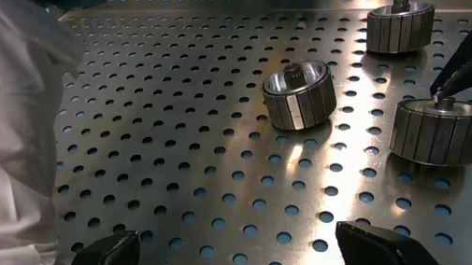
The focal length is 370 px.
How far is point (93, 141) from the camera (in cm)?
24.1
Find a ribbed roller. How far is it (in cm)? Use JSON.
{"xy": [399, 27], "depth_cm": 23.3}
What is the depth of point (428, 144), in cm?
16.2
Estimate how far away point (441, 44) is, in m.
0.254
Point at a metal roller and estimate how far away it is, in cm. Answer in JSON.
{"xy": [299, 94], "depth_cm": 19.3}
